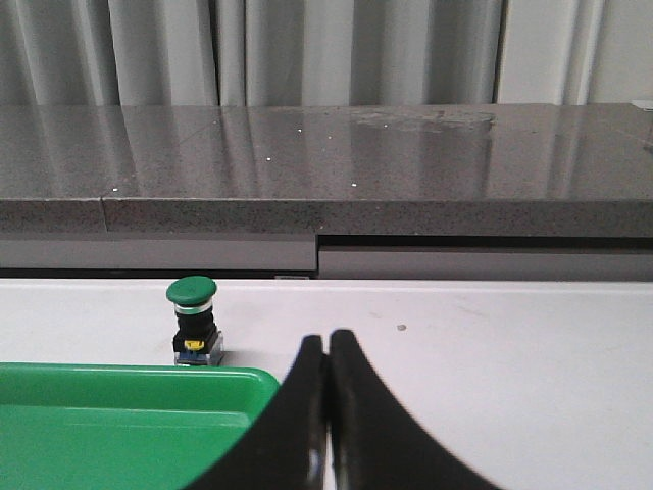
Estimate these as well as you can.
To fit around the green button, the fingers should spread 3.7 centimetres.
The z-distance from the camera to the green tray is 36.2 centimetres.
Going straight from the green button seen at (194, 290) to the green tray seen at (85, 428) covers 12.1 centimetres.
